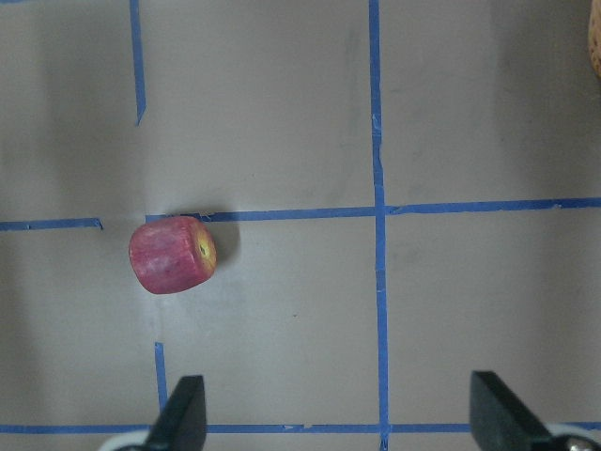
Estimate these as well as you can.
Pixel (74, 206) has a depth from the camera of forty-seven centimetres.
The distance between the lens and the brown paper table near (487, 113) is forty-three centimetres.
In this image, the depth of pixel (226, 298) is roughly forty-seven centimetres.
Looking through the camera, pixel (460, 163) is about forty-four centimetres away.
The brown paper table near (487, 113) and pixel (460, 163) are six centimetres apart.
